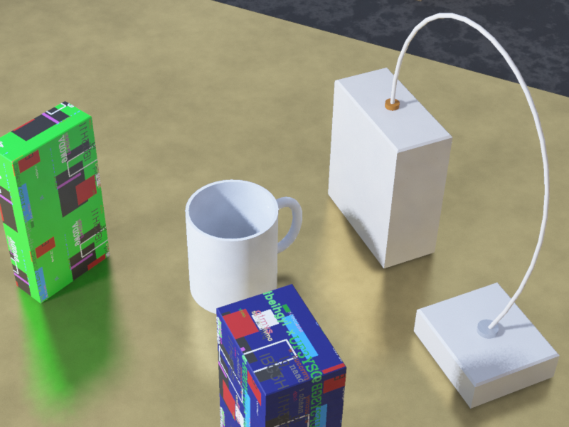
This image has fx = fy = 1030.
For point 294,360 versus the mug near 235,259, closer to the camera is point 294,360.
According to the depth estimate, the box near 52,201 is 0.960 meters from the camera.
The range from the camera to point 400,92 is 1.028 meters.
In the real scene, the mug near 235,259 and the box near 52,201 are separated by 0.179 meters, point to point.
